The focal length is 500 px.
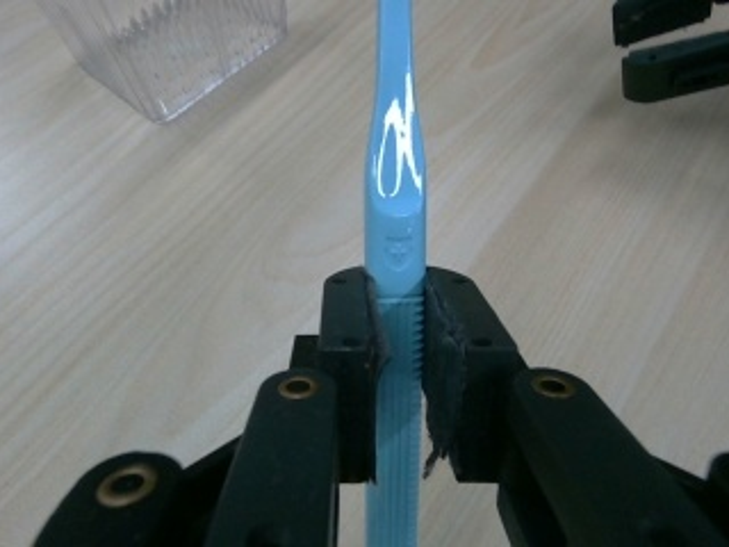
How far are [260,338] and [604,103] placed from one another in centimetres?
22.2

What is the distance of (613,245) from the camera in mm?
230

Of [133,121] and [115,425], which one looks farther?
[133,121]

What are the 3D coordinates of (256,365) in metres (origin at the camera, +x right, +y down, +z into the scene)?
(-0.044, 0.038, 0.201)

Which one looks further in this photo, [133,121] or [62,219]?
[133,121]

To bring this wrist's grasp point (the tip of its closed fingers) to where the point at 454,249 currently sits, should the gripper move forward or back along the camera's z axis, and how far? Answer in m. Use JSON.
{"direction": "forward", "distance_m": 0.114}

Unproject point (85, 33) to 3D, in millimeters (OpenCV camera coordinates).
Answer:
(-130, -112, 226)

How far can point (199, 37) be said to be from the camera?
238 millimetres

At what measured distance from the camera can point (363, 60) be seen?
284 millimetres

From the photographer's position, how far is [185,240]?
22.7cm

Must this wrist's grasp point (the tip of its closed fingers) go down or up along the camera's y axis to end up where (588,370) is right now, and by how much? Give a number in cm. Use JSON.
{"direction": "down", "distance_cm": 3.2}

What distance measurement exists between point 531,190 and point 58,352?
8.87 inches

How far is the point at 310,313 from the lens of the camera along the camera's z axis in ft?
0.694

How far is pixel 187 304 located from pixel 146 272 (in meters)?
0.026

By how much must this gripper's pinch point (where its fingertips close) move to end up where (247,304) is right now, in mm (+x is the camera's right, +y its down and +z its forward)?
(-58, 6, 99)

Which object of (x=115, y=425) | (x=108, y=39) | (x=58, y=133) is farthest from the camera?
(x=58, y=133)

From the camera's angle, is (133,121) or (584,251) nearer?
(584,251)

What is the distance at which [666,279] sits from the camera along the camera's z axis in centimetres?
22.3

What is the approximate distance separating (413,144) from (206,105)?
215mm

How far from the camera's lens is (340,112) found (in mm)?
265

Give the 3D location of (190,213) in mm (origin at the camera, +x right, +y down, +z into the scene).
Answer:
(-83, -29, 234)

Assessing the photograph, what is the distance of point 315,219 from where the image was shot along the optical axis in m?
0.234

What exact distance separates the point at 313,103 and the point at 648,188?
0.177m

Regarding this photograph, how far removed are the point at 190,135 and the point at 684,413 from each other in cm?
25.8

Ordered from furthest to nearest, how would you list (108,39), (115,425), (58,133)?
(58,133), (108,39), (115,425)

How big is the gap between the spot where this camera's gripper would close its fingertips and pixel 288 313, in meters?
0.106

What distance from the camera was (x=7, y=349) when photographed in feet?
0.659
